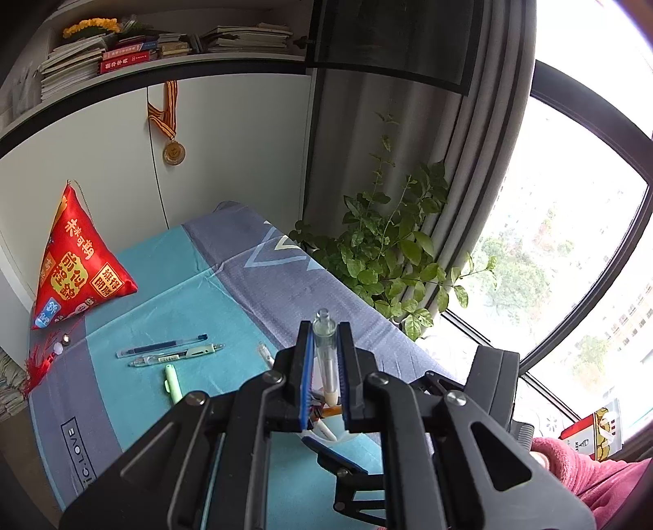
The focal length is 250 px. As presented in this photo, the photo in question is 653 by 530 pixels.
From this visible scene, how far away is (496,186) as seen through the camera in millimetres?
517

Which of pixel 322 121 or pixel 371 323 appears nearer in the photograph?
pixel 371 323

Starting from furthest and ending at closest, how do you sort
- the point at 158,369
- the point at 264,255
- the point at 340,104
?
the point at 340,104
the point at 264,255
the point at 158,369

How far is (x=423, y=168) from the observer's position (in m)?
0.620

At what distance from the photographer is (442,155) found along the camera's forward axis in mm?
597

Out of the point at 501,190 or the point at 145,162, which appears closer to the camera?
the point at 145,162

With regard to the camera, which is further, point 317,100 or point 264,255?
point 317,100

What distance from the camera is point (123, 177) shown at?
0.442 m

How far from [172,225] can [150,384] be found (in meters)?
0.547

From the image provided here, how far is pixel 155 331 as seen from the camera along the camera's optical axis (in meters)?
0.279

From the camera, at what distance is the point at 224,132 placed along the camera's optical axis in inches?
23.20

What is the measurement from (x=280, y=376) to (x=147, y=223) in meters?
0.710

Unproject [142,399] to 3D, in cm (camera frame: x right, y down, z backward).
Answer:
(-22.2, 16.0, -20.6)

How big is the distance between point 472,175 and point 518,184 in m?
0.196

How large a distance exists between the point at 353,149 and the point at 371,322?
0.645 m

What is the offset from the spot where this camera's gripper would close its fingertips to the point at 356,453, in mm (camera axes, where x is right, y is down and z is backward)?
(30, 164, -81)

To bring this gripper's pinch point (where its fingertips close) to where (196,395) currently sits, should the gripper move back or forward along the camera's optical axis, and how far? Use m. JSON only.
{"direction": "back", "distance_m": 0.065}

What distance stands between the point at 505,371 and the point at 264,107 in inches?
31.55

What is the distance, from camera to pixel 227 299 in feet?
1.127

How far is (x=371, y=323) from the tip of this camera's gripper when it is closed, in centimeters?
23.1

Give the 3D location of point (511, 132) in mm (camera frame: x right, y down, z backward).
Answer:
(448, -327, -423)

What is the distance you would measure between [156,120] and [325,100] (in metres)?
0.579

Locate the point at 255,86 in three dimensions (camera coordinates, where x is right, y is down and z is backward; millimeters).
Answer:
(-207, -514, -557)

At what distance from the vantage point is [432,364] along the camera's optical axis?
302 millimetres

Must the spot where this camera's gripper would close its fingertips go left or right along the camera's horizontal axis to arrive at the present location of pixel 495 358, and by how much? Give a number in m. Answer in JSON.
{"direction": "right", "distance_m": 0.092}

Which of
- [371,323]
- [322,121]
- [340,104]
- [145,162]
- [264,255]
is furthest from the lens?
[322,121]

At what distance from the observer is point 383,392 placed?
0.073m
